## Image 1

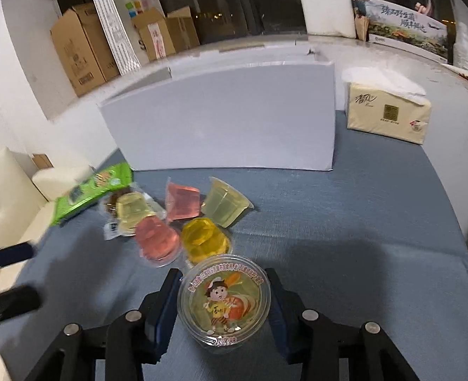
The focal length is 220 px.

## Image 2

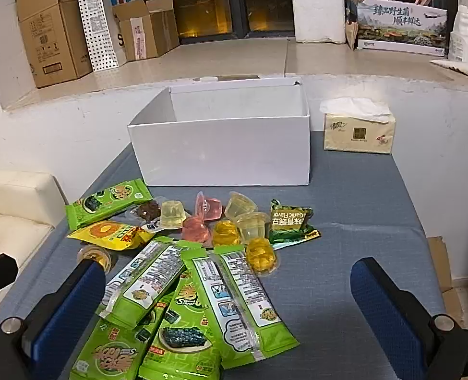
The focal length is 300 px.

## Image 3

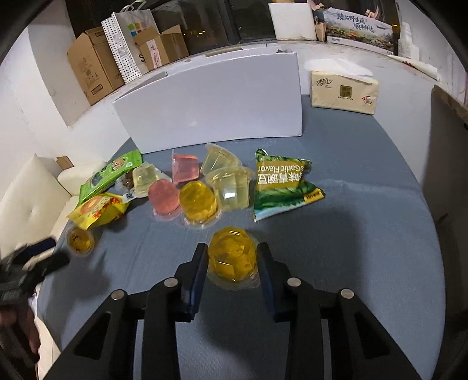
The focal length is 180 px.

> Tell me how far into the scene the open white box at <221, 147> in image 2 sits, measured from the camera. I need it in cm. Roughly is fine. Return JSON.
{"value_cm": 44}
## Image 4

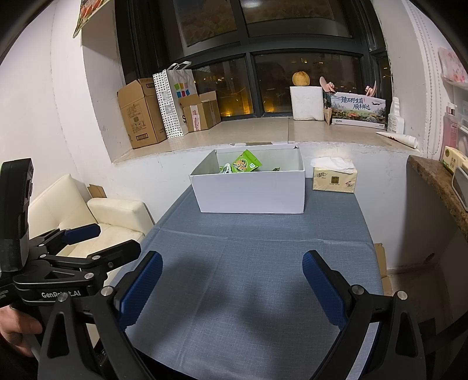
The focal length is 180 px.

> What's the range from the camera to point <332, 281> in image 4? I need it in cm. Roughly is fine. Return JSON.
{"value_cm": 8}
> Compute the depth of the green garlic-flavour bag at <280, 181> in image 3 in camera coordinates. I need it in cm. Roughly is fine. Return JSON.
{"value_cm": 15}
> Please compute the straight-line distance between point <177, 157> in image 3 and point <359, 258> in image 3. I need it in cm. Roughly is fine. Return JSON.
{"value_cm": 21}
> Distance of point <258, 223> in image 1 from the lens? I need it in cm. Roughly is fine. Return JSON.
{"value_cm": 19}
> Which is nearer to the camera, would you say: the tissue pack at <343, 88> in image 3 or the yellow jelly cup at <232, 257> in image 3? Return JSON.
{"value": "yellow jelly cup"}
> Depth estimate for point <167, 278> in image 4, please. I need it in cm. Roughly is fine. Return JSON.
{"value_cm": 34}
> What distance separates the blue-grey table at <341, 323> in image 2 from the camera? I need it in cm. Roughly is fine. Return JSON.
{"value_cm": 27}
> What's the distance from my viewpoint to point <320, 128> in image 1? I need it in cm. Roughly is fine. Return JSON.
{"value_cm": 20}
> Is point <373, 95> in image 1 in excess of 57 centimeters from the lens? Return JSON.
{"value": false}
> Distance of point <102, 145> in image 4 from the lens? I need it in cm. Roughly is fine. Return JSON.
{"value_cm": 78}
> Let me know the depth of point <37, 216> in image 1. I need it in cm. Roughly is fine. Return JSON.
{"value_cm": 81}
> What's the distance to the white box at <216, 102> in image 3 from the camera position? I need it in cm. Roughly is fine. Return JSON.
{"value_cm": 21}
